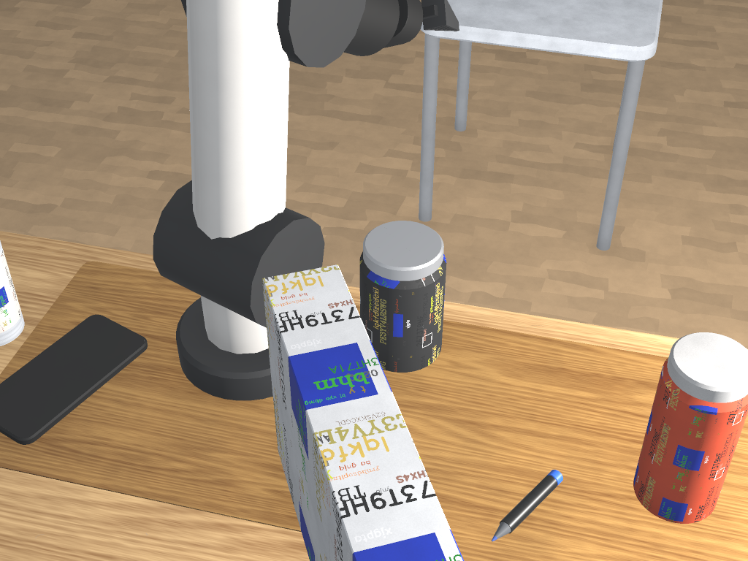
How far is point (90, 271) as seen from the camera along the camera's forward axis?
104.0cm

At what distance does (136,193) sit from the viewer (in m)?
2.260

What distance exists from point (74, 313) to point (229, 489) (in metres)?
0.276

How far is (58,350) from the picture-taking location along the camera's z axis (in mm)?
938

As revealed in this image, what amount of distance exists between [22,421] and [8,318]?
4.77 inches

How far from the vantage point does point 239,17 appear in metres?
0.718

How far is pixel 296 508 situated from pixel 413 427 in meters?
0.134

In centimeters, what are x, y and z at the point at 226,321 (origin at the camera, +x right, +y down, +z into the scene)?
(-12.7, 3.5, 87.5)

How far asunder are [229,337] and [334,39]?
0.274 m

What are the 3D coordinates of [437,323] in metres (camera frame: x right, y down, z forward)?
(0.056, 0.038, 0.902)

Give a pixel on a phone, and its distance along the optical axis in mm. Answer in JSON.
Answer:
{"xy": [65, 376], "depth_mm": 912}

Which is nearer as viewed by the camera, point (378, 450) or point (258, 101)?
point (378, 450)

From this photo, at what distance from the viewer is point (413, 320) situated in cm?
88.0

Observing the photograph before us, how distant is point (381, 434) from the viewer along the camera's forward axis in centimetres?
61.9

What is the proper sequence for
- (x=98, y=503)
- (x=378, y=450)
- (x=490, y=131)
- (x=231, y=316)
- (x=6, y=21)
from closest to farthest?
1. (x=378, y=450)
2. (x=98, y=503)
3. (x=231, y=316)
4. (x=490, y=131)
5. (x=6, y=21)

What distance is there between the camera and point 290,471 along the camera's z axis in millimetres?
790

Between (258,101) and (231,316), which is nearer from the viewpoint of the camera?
(258,101)

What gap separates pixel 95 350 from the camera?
93.8 cm
